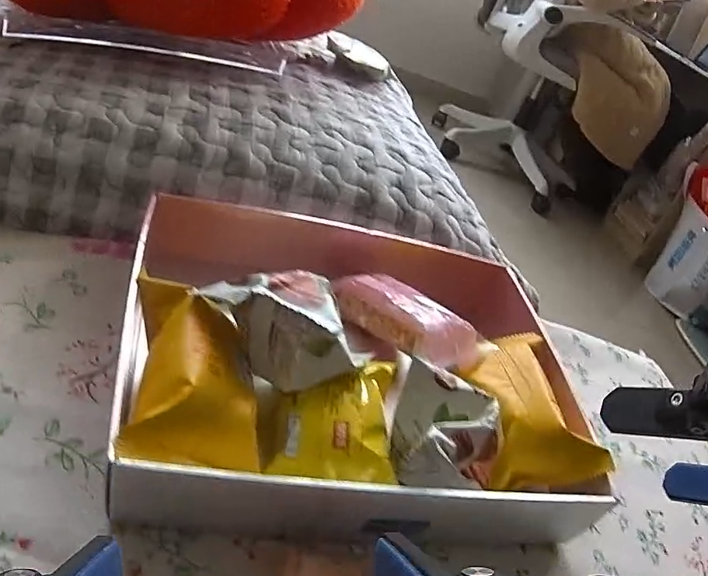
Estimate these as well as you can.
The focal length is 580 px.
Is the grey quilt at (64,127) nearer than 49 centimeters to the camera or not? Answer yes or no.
yes
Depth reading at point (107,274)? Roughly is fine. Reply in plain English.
33 centimeters.
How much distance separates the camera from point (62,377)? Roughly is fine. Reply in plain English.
Estimated at 26 centimeters.
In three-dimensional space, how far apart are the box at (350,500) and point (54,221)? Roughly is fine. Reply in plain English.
The distance is about 26 centimeters.
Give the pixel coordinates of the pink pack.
(405,316)
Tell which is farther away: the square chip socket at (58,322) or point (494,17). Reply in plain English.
I'd need a view that shows the square chip socket, and this one doesn't.
